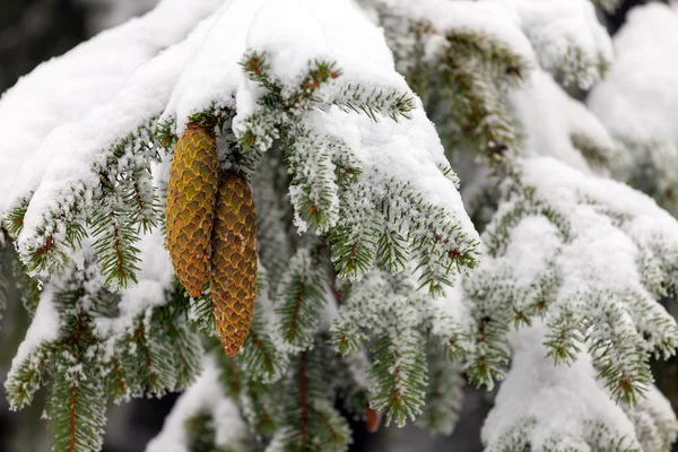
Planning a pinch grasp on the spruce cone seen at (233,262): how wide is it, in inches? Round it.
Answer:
1in
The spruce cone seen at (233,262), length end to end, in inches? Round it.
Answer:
5in
